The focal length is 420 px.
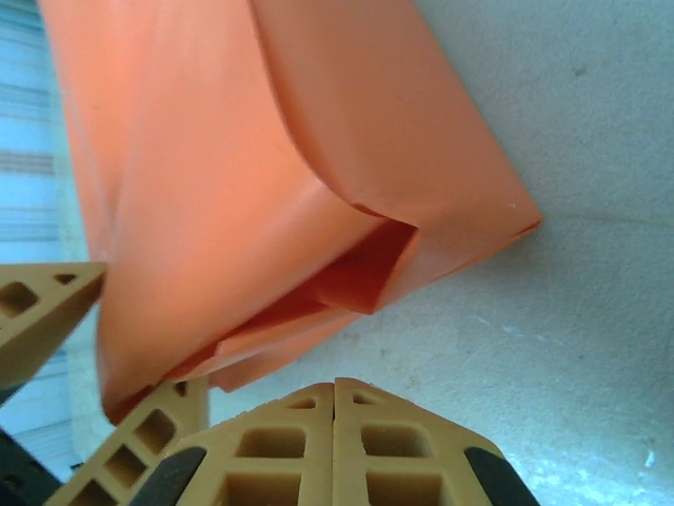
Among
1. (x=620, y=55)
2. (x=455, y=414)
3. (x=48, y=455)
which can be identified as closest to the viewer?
(x=620, y=55)

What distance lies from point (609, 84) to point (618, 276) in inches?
1.74

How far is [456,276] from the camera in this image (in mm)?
125

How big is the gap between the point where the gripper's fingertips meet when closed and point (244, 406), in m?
0.149

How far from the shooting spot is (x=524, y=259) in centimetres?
11.0

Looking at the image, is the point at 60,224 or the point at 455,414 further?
the point at 60,224

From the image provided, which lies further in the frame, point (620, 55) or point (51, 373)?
point (51, 373)

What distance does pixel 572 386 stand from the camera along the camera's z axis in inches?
4.06

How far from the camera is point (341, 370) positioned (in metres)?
0.166

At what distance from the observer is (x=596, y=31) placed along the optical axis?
96mm

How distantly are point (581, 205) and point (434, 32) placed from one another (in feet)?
0.227

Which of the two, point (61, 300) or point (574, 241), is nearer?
point (574, 241)

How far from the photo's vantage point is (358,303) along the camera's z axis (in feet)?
0.274

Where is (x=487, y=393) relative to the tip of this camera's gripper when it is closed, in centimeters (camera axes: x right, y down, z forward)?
(4.4, 0.8, 2.6)

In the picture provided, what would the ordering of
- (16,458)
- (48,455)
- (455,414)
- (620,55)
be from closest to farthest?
(620,55), (455,414), (16,458), (48,455)

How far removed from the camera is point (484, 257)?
11.4 centimetres

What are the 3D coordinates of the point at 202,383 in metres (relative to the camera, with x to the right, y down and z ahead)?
(-0.044, 0.045, 0.139)

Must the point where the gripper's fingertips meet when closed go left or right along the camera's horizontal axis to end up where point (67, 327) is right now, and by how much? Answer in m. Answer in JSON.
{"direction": "left", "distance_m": 0.094}

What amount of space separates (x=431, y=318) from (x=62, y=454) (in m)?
0.731

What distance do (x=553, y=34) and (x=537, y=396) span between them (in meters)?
0.093

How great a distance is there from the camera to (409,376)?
0.141 metres

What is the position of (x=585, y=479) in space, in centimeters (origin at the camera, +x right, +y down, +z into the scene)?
(6.2, 5.7, 10.2)

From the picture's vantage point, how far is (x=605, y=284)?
9.7cm

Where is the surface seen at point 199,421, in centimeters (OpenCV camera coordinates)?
(-4.3, 5.5, 13.3)

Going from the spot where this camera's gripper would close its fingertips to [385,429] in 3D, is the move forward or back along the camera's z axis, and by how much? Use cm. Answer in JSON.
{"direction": "back", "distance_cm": 2.2}

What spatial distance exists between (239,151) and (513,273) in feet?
0.261

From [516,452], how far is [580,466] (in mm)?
16
